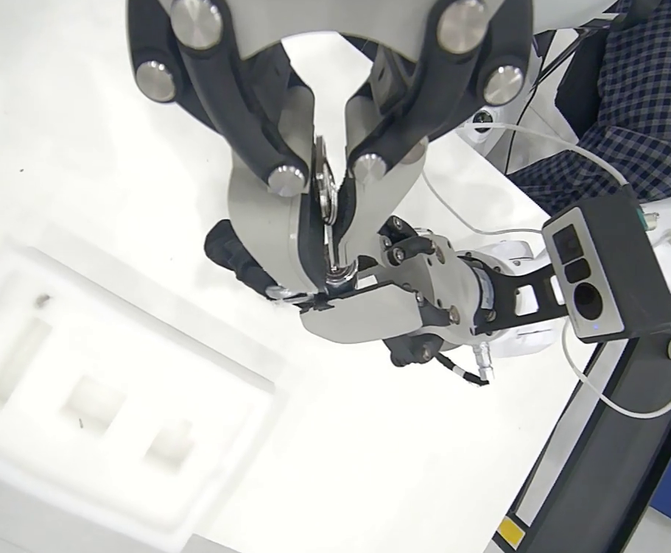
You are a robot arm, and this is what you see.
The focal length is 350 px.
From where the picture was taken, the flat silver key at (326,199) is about 11.3 centimetres away.
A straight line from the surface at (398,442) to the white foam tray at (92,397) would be 37.4 centimetres long.
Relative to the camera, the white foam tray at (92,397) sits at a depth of 34.2 centimetres.
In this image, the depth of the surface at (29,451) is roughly 32.1 centimetres.
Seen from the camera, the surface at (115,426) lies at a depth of 34.9 centimetres.
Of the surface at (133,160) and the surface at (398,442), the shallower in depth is the surface at (133,160).
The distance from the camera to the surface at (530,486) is 130.8 centimetres.
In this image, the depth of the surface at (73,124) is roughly 34.4 centimetres.
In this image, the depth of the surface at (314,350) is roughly 43.8 centimetres.
